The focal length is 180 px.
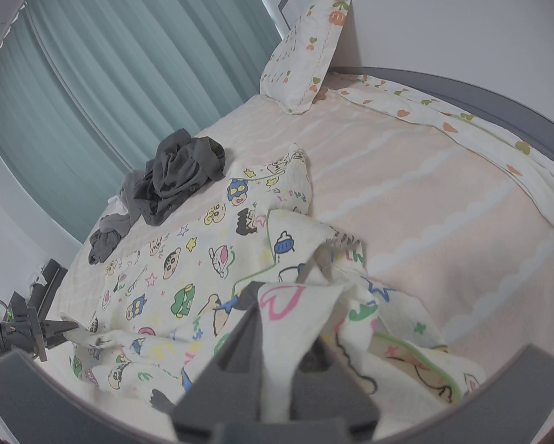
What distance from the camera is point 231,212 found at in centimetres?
26.8

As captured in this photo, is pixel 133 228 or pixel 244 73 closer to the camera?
pixel 133 228

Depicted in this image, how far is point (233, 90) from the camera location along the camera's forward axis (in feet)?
3.830

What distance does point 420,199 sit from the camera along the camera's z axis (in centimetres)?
16.3

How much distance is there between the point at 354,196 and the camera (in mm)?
206

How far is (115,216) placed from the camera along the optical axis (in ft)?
1.603

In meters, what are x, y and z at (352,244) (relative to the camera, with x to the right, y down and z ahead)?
(0.064, 0.020, 0.150)

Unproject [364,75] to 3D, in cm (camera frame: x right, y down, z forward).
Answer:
(28.4, -45.5, 44.8)

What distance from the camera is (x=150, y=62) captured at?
2.822 ft

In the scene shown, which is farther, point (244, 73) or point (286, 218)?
point (244, 73)

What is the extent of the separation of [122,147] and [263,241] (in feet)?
5.842

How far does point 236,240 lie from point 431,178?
0.788 ft

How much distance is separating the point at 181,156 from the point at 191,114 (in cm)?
116.3

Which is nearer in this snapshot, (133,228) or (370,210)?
(370,210)

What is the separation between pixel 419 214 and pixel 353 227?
0.226 ft

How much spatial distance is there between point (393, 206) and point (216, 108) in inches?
58.08

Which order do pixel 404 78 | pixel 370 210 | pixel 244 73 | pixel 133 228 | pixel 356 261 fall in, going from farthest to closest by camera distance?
1. pixel 244 73
2. pixel 133 228
3. pixel 404 78
4. pixel 370 210
5. pixel 356 261

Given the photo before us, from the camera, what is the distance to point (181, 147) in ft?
1.358

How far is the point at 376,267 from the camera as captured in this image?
0.150m

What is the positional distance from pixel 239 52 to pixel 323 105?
1170 millimetres

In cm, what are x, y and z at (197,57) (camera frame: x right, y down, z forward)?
(-55.8, -115.1, 93.8)

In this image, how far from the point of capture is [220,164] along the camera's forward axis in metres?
0.408

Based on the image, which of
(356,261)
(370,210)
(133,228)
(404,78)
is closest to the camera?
(356,261)
